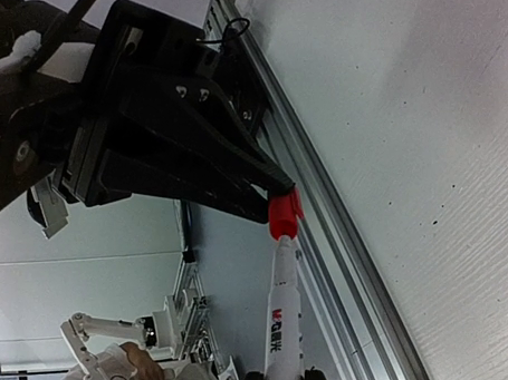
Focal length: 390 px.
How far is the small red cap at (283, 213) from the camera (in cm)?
16.5
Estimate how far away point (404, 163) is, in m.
0.284
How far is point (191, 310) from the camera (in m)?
0.842
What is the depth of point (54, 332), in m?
2.154
